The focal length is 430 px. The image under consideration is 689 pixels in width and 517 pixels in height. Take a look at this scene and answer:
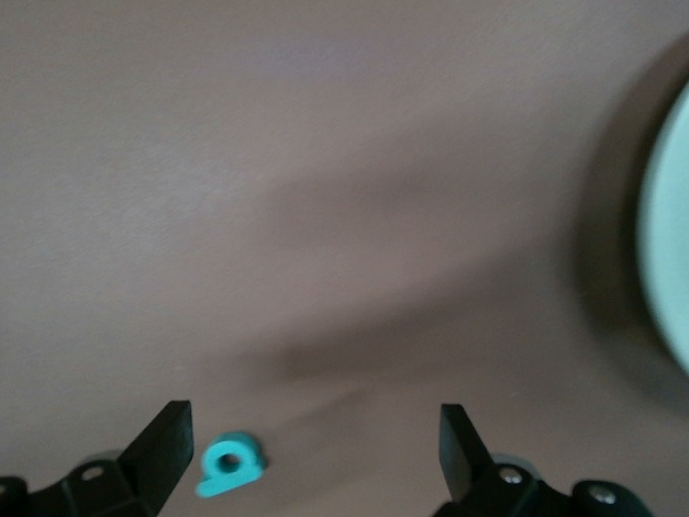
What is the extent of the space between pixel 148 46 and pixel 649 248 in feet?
0.707

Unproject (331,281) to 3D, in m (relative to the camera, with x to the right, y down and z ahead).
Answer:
(-0.006, 0.010, 0.190)

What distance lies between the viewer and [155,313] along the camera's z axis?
0.192 m

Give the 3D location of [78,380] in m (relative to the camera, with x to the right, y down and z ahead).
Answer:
(-0.124, 0.057, 0.198)

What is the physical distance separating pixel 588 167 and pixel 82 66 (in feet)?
0.713

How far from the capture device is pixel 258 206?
18.5 centimetres

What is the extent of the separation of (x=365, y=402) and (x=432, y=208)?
95 mm

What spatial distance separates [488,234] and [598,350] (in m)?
0.077

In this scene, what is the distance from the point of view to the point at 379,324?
0.194 metres

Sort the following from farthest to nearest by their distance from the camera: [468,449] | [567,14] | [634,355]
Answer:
1. [634,355]
2. [567,14]
3. [468,449]

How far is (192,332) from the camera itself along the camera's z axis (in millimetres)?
194

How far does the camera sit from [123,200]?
18.4cm

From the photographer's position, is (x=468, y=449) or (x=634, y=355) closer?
(x=468, y=449)

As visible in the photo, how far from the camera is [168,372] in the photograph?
0.197 metres

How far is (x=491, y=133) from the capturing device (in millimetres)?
180

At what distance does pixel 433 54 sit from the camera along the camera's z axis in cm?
17.5

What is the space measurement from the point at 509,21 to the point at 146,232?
0.177m

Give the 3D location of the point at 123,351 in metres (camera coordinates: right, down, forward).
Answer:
(-0.102, 0.043, 0.195)

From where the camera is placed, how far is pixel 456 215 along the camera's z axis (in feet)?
0.609

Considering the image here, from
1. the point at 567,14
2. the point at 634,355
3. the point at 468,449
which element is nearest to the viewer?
the point at 468,449

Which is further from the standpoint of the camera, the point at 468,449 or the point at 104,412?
the point at 104,412

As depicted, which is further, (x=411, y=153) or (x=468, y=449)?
(x=411, y=153)

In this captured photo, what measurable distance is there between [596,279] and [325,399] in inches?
5.32
